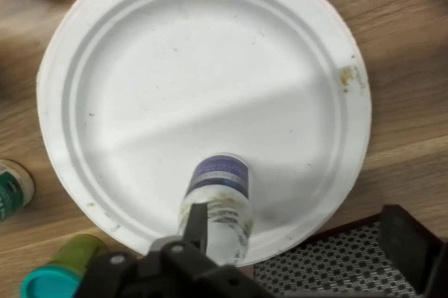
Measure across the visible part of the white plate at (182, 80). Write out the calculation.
True size ~ 21.6 cm
Edge pixels: (42, 132), (369, 132)
Size in pixels = 369 - 42 = 327 px
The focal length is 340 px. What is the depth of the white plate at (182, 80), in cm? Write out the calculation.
Distance = focal length * true size / size in pixels = 340 * 21.6 / 327 = 22.5 cm
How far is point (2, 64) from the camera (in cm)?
23.6
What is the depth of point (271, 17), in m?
0.205
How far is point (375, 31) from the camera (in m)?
0.212
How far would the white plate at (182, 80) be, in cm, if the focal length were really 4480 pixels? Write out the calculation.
Distance = focal length * true size / size in pixels = 4480 * 21.6 / 327 = 295.9 cm
